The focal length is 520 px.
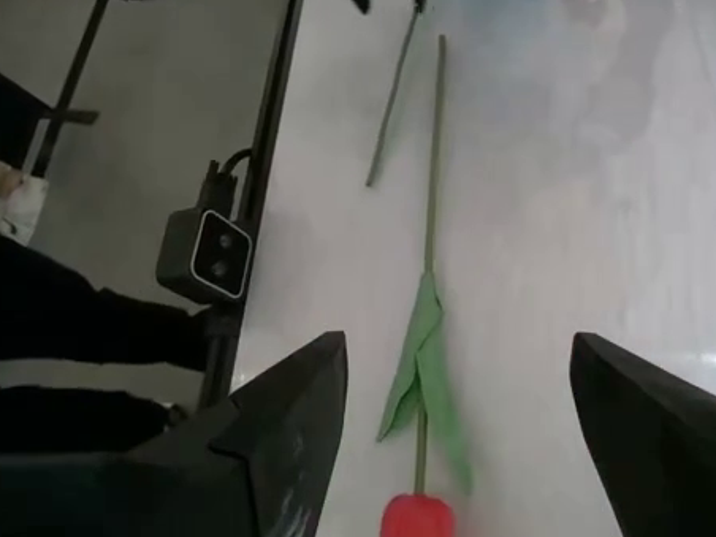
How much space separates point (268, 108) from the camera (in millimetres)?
399

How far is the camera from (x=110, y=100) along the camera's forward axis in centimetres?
195.3

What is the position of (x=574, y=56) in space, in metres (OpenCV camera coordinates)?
(0.138, -0.136, 0.313)

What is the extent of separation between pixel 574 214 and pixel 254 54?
1.69 meters

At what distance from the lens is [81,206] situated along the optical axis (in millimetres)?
1760

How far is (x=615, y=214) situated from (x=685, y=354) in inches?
3.19

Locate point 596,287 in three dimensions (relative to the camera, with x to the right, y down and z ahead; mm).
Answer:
(123, 10, 252)

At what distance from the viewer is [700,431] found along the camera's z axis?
0.06 metres

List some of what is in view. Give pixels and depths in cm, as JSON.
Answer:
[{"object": "thin green stem", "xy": [422, 457], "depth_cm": 24.9}]

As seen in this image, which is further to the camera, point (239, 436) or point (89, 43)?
point (89, 43)

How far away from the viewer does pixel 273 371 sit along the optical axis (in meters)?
0.09

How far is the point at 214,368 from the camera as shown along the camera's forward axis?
1.042 ft

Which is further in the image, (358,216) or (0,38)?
(0,38)

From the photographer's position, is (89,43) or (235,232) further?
(89,43)

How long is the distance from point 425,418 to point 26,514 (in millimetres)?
232

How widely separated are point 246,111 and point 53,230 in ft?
2.45

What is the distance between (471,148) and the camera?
1.034 feet

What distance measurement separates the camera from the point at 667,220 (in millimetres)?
251
